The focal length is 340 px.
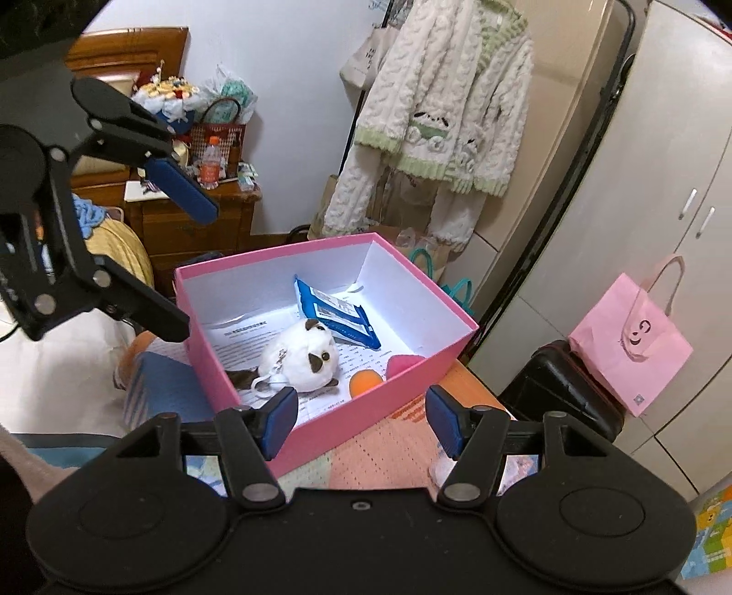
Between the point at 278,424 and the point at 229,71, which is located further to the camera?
the point at 229,71

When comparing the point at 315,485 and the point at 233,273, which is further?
the point at 233,273

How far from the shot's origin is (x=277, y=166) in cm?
137.7

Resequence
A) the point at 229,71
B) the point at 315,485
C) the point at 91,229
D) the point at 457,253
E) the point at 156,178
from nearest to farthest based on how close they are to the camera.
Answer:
the point at 156,178 < the point at 315,485 < the point at 91,229 < the point at 229,71 < the point at 457,253

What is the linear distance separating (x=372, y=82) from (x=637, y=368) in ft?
4.179

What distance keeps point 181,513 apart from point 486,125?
3.765 ft

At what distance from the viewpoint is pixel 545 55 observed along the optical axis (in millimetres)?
786

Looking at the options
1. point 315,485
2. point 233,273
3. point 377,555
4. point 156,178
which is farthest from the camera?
point 233,273

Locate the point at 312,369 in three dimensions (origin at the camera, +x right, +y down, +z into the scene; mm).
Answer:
(-49, 52, 337)

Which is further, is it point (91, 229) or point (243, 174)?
point (243, 174)

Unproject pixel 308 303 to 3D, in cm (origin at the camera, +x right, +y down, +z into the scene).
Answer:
(-6.2, -1.6, 39.9)

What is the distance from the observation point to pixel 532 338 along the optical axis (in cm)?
104.6

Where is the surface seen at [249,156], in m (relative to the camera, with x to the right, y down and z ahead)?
(-0.475, -0.682, 1.277)

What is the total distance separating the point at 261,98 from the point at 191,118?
33.5 cm

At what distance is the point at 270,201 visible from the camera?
1.494 metres

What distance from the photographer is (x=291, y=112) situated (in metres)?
1.215

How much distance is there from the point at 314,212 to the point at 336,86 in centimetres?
63.8

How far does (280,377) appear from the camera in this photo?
1.084 feet

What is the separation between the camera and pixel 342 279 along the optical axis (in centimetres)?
50.1

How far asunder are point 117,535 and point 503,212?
1303mm

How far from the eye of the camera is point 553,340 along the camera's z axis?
3.230 feet

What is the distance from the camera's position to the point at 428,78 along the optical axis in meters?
0.723

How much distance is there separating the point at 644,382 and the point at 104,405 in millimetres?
1234
